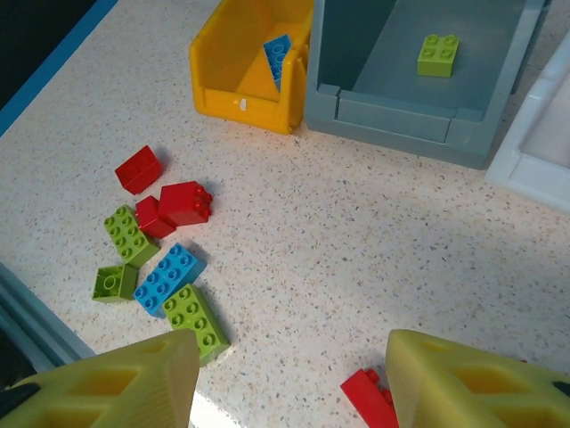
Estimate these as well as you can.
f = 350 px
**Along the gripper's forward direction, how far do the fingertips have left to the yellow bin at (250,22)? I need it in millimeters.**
That'd be 389 mm.

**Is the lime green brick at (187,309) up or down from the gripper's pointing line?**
For pointing at the lime green brick at (187,309), the required vertical shift in gripper coordinates is down.

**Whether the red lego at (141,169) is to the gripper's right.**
No

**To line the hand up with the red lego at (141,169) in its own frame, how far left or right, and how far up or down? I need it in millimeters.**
In the end effector's frame, pointing the fingers straight at the red lego at (141,169) calls for a shift of 162 mm left and 50 mm down.

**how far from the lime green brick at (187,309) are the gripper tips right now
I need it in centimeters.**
Around 22.6 cm to the lime green brick at (187,309).

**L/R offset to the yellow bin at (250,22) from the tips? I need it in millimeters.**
Close to 44 mm left.

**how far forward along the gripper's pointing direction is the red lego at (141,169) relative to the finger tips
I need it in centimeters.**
29.6 cm forward.

